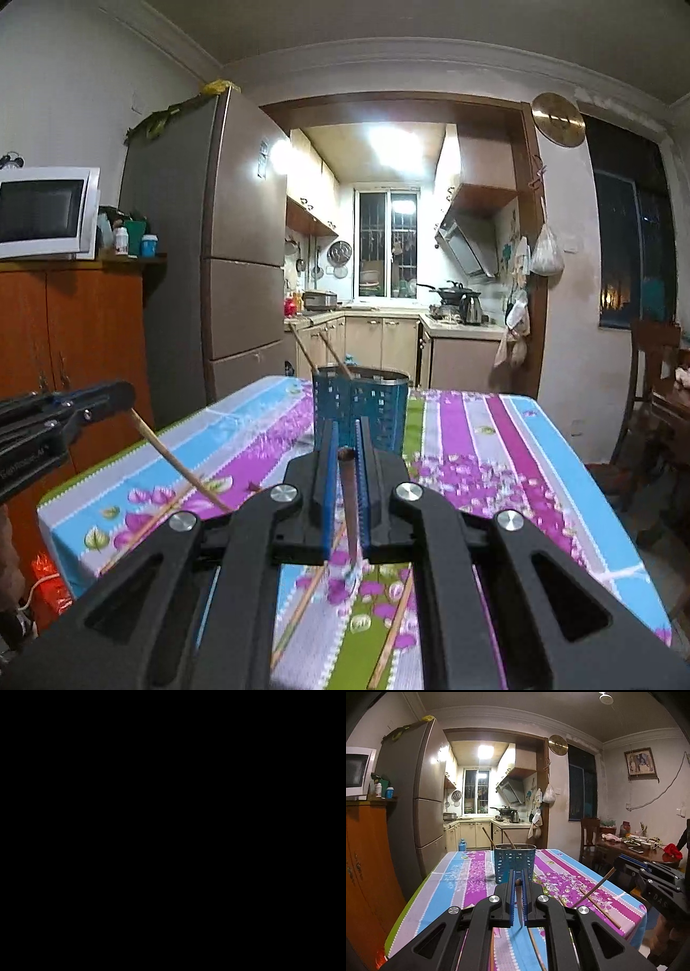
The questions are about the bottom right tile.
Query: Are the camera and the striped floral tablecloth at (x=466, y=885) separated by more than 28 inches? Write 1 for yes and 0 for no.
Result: 0
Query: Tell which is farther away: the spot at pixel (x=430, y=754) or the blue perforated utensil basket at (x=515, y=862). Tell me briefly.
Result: It would be the spot at pixel (x=430, y=754).
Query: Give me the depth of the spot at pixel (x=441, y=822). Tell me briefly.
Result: I'd estimate 46.8 inches.
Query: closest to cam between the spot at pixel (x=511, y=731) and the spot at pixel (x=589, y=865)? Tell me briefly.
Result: That would be the spot at pixel (x=511, y=731).
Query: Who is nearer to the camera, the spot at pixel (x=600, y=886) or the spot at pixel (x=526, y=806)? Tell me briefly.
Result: Pretty sure it's the spot at pixel (x=600, y=886).
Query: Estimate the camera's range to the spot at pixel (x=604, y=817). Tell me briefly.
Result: Roughly 79.8 inches from the viewpoint.
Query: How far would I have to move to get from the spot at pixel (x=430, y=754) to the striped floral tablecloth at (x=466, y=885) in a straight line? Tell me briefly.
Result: Somewhere around 40.1 inches.
